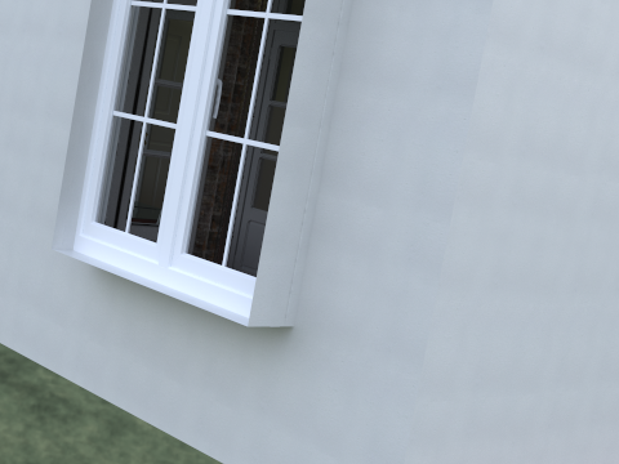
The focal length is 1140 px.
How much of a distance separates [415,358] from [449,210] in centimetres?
58

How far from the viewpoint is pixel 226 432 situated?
506cm

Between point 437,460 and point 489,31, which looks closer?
point 489,31

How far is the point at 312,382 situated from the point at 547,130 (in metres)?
1.39

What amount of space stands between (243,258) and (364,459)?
4963 mm

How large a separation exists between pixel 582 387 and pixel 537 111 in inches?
54.0

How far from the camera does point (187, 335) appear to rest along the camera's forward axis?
5.28 meters

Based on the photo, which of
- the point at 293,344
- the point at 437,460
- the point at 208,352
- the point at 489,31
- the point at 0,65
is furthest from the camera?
the point at 0,65

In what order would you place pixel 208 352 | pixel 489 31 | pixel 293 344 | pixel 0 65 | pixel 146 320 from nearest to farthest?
1. pixel 489 31
2. pixel 293 344
3. pixel 208 352
4. pixel 146 320
5. pixel 0 65

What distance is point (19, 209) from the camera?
20.9ft

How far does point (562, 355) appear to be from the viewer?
497 centimetres

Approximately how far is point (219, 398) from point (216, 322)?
34 cm

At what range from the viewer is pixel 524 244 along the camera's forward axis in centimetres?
461

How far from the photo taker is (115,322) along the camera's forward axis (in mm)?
5681

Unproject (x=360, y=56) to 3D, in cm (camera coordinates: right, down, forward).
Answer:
(21, -71, 461)

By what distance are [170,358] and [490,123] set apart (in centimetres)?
198

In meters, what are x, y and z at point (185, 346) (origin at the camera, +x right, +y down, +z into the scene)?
(-0.58, 0.53, 5.29)

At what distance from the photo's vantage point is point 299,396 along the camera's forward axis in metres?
4.75

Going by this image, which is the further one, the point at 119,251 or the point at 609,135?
the point at 119,251

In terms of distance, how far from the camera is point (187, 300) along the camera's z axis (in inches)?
194

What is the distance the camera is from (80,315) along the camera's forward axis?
5.90m

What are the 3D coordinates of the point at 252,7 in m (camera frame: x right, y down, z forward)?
(-0.36, -1.42, 7.18)
